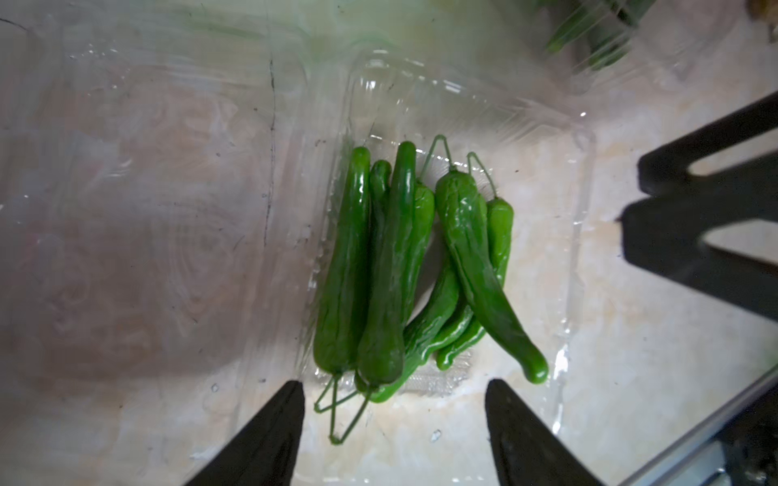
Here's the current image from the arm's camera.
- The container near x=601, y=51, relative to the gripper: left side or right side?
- Pretty sure it's right.
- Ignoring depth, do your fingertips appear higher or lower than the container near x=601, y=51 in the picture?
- In the picture, the fingertips appear lower than the container near x=601, y=51.
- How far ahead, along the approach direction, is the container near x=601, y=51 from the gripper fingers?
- Around 17.5 centimeters forward.
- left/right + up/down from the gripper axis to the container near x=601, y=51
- Move the gripper 15.5 centimeters right and 11.4 centimeters up.
